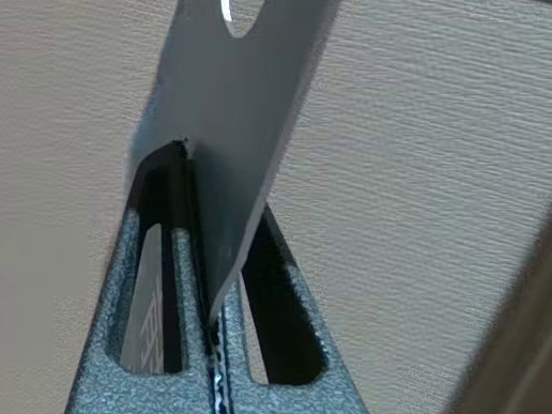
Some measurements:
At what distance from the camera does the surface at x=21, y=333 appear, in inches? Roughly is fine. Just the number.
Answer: 8
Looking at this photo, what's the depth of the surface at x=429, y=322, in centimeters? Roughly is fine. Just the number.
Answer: 17
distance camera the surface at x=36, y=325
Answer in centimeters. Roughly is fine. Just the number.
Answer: 20
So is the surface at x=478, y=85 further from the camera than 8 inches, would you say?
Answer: no
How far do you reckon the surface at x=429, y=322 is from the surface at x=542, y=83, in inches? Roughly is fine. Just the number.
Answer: 2
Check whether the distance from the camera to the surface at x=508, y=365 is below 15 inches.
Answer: yes
